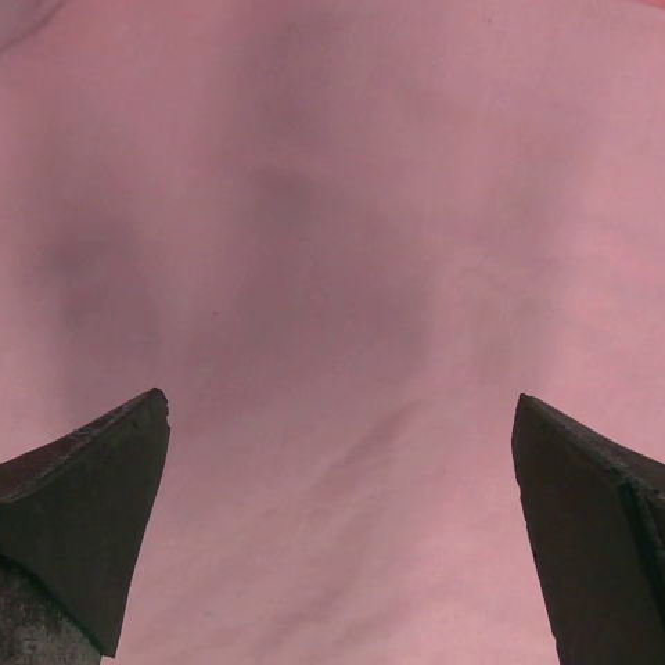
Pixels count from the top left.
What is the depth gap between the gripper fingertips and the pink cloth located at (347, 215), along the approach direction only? roughly 5.2 cm
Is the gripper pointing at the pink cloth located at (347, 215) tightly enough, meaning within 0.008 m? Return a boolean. false
